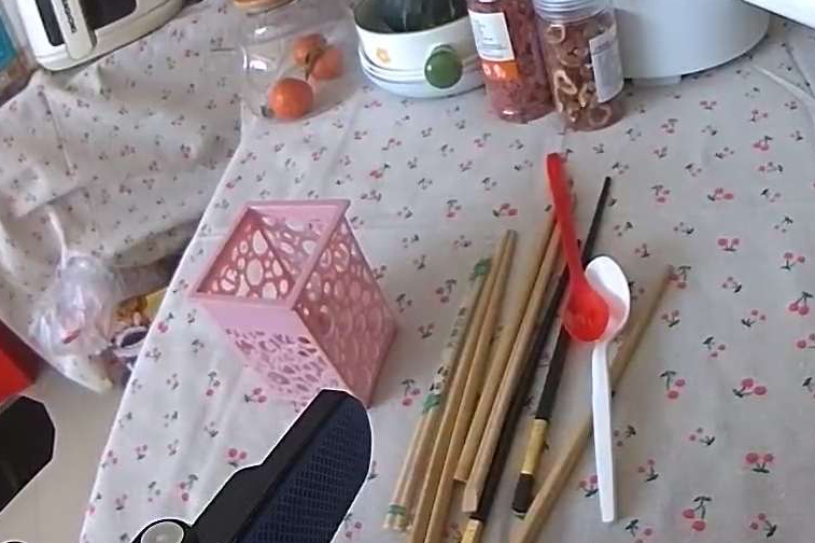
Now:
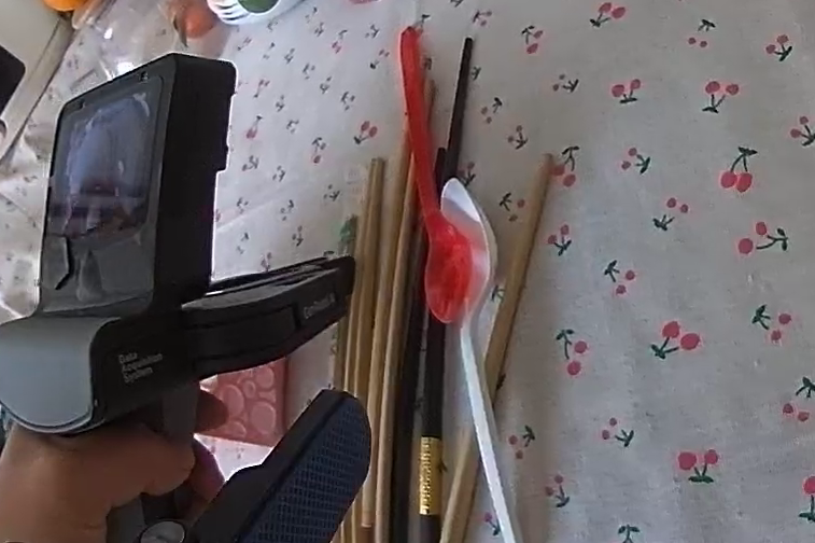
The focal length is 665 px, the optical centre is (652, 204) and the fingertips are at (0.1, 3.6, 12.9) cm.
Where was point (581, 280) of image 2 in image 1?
[684, 344]
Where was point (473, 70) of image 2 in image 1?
[610, 199]
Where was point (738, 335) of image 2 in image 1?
[791, 391]
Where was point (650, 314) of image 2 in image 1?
[733, 371]
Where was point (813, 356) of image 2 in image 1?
out of view
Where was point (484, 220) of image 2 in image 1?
[624, 287]
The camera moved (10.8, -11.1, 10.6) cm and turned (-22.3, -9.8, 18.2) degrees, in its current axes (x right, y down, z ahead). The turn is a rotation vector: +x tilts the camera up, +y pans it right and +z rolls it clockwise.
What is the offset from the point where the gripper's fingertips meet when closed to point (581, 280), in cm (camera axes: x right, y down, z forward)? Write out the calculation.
In image 1: (684, 344)
Lens distortion: small
With the camera's turn undone = (684, 344) rotated by (22.3, 9.8, -18.2) degrees = (801, 50)
Shift in y = 50 - 280 = -230 px
Pixels from centre = 50 - 204 = -154 px
Depth = (focal length * move down - pixels from centre * move ahead) / shift = (665 * (-11.1) - (-154) * 10.6) / (-230) = (-7381.5 - (-1632.4)) / (-230) = -5749.1 / (-230) = 25.0 cm
Right of the camera = (x - centre x) * depth / focal length = (581 - 652) * 25.0 / 665 = -2.7 cm
Down from the camera = (y - centre y) * depth / focal length = (280 - 204) * 25.0 / 665 = 2.9 cm
Offset = (right, down, depth) - fingertips = (-2.7, 2.9, 25.0) - (0.1, 3.6, 12.9) = (-2.8, -0.7, 12.1) cm
Is that point where the fingertips would close? no
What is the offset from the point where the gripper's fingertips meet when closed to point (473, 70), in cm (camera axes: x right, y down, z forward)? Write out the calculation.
In image 1: (610, 199)
Lens distortion: small
With the camera's turn undone = (610, 199) rotated by (22.3, 9.8, -18.2) degrees = (682, -75)
Shift in x = 682 - 473 = 209 px
Pixels from centre = 682 - 652 = 30 px
Depth = (focal length * move right - pixels from centre * move ahead) / shift = (665 * 10.8 - 30 * 10.6) / 209 = (7182 - 318) / 209 = 6864 / 209 = 32.8 cm
Right of the camera ≈ -9.2 cm
Down from the camera ≈ -6.9 cm
Offset = (right, down, depth) - fingertips = (-9.2, -6.9, 32.8) - (0.1, 3.6, 12.9) = (-9.3, -10.5, 19.9) cm
Is that point where the fingertips would close? no
